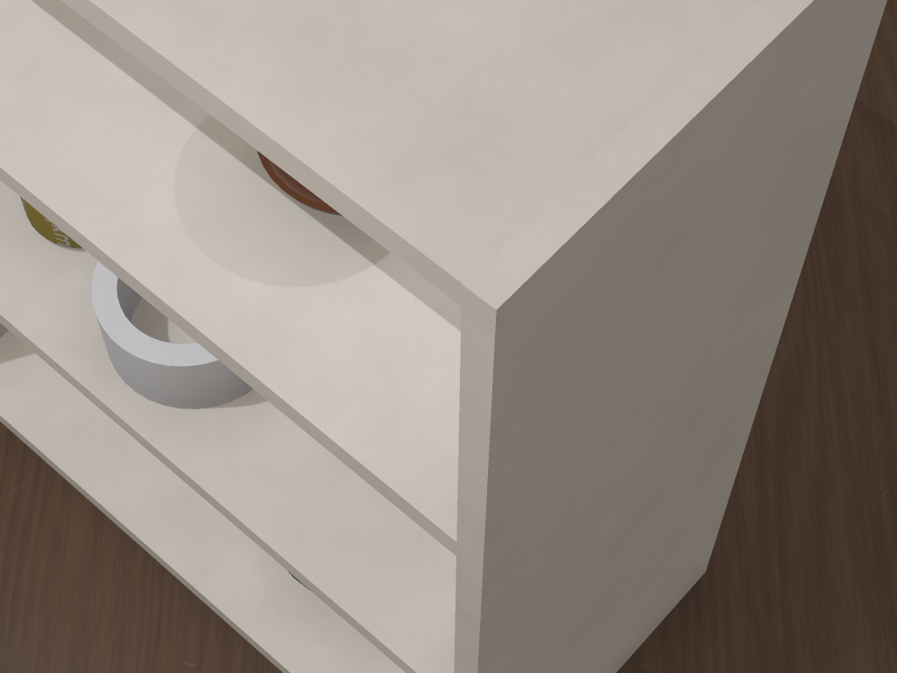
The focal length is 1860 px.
[request] How far is the surface at (208, 422) away from the surface at (617, 614)? A rough figure will do. Tell me briefly.
[reply] It comes to 25 cm.
[request] How far is the surface at (764, 657) away from the surface at (163, 502)? A rough figure will do. Tell me briefly.
[reply] It comes to 40 cm.
[request] How far is the surface at (335, 442) away from the surface at (445, 614)? A rough figure will do. Tell me briefly.
[reply] It comes to 21 cm.
[request] camera to the surface at (31, 432) distance pls
A rough figure will do. Tell me briefly.
[reply] I'd say 123 cm.
